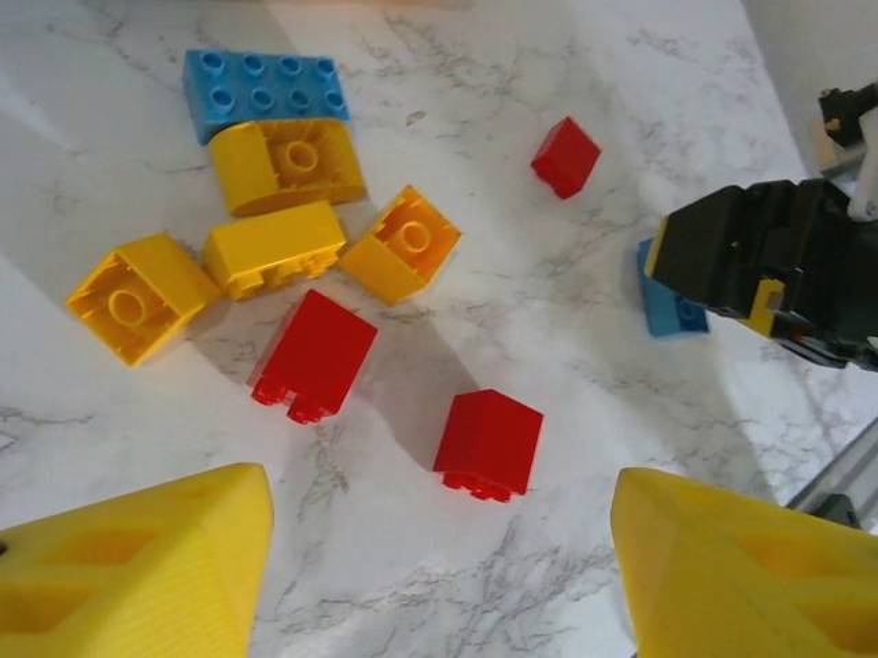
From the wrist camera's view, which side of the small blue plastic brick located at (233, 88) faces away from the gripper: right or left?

left

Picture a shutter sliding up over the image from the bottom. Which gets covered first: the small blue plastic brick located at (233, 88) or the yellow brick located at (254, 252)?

the yellow brick

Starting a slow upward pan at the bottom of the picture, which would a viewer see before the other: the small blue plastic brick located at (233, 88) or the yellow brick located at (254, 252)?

the yellow brick

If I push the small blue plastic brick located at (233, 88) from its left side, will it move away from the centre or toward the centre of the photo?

toward the centre

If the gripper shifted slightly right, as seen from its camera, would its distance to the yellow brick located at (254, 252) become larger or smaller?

larger

